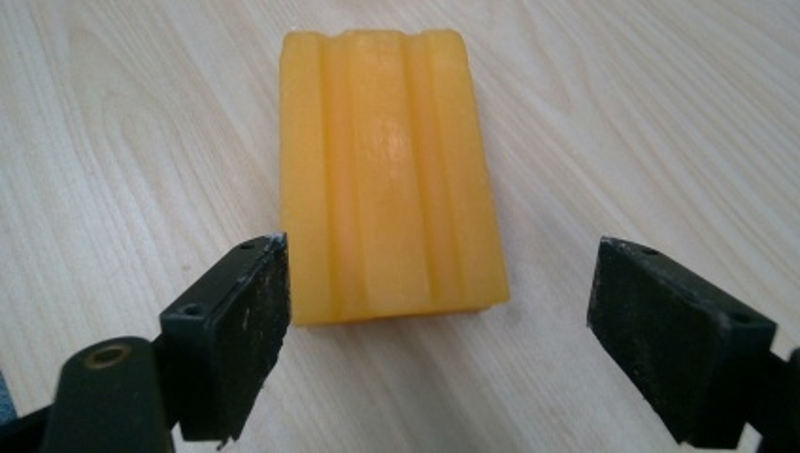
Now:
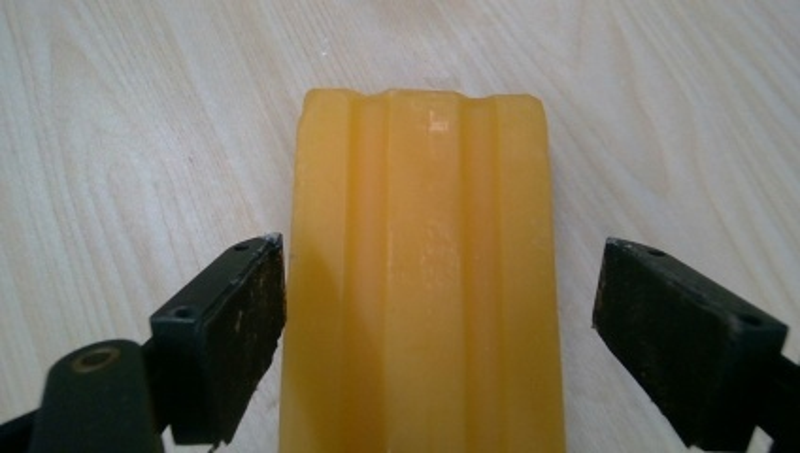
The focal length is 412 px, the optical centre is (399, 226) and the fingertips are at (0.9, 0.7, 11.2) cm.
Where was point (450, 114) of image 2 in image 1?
[393, 47]
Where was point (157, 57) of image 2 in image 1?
[158, 37]
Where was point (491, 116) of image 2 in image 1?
[425, 47]
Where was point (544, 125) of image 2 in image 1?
[464, 49]
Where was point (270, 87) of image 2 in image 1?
[253, 54]
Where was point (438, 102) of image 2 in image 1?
[384, 38]
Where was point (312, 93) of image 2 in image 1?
[288, 36]
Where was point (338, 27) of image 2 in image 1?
[303, 9]
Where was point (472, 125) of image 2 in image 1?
[412, 57]
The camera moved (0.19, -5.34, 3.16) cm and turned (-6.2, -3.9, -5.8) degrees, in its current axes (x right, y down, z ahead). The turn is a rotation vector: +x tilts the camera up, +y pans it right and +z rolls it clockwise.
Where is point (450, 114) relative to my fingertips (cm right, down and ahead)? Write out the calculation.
Same point in image 1: (393, 47)
Lens distortion: small
Without the rotation = (393, 47) rotated by (6.2, 3.9, 5.8) degrees = (443, -8)
Parallax in y = -8 - 114 = -122 px
Pixels from centre = -8 - 226 = -234 px
Depth = (focal length × move down - pixels from centre × move ahead) / parallax = (412 × (-5.34) - (-234) × 3.16) / (-122) = (-2200.08 - (-739.44)) / (-122) = -1460.64 / (-122) = 12.0 cm
Right of the camera = (x - centre x) × depth / focal length = (450 - 399) × 12.0 / 412 = 1.5 cm
Down from the camera = (y - centre y) × depth / focal length = (114 - 226) × 12.0 / 412 = -3.3 cm
From the fingertips = (right, down, depth) - fingertips = (1.5, -3.3, 12.0) - (0.9, 0.7, 11.2) = (0.6, -4.0, 0.8) cm
Between the fingers? no
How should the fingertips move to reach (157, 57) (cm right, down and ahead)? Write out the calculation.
Same point in image 1: (158, 37)
Lens distortion: small
Without the rotation = (158, 37) rotated by (6.2, 3.9, 5.8) degrees = (204, -35)
Parallax in y = -35 - 57 = -92 px
Pixels from centre = -35 - 226 = -261 px
Depth = (focal length × move down - pixels from centre × move ahead) / parallax = (412 × (-5.34) - (-261) × 3.16) / (-92) = (-2200.08 - (-824.76)) / (-92) = -1375.32 / (-92) = 14.9 cm
Right of the camera = (x - centre x) × depth / focal length = (157 - 399) × 14.9 / 412 = -8.8 cm
Down from the camera = (y - centre y) × depth / focal length = (57 - 226) × 14.9 / 412 = -6.1 cm
From the fingertips = (right, down, depth) - fingertips = (-8.8, -6.1, 14.9) - (0.9, 0.7, 11.2) = (-9.7, -6.8, 3.7) cm
Between the fingers? no
